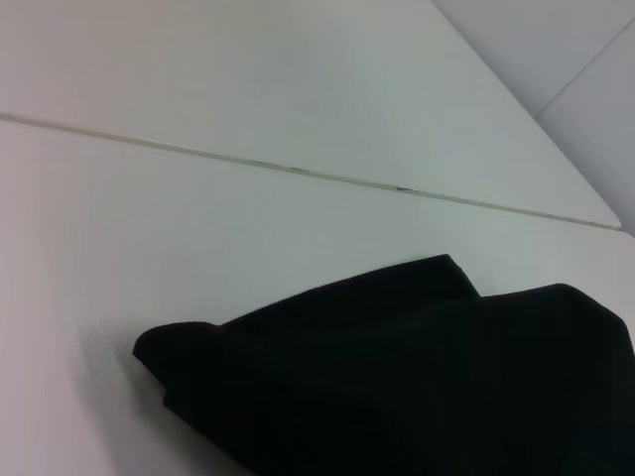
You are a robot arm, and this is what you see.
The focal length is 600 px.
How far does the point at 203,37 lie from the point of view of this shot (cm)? ~42.9 centimetres.
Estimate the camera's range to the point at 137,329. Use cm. ~23.4 centimetres.
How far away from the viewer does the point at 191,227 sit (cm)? ~29.0 centimetres.
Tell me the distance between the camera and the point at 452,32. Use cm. ~93.0 centimetres.
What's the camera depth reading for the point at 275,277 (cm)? ~30.2 centimetres.
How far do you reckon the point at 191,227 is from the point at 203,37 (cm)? ~19.7 centimetres.
